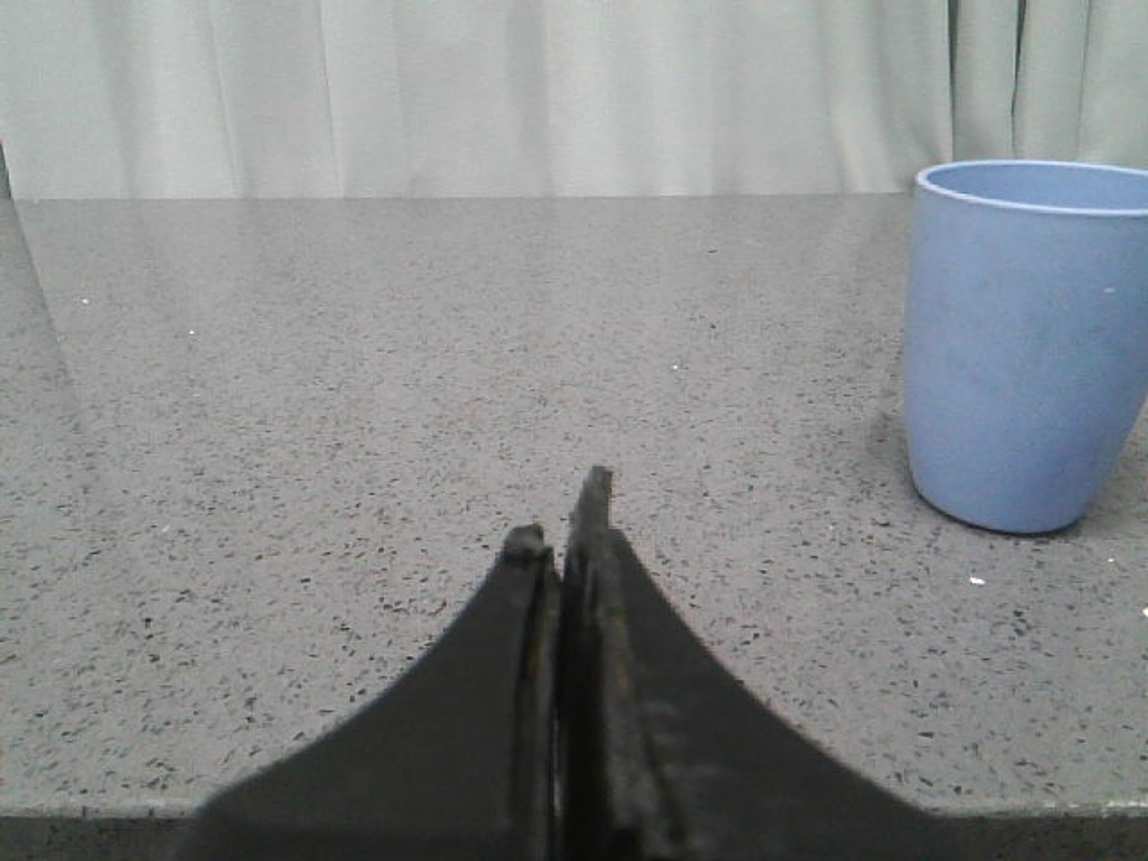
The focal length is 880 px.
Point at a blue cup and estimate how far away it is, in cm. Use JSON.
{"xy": [1026, 309], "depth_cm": 24.2}
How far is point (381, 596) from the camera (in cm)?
25.6
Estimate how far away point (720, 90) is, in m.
0.734
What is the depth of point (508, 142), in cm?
75.2
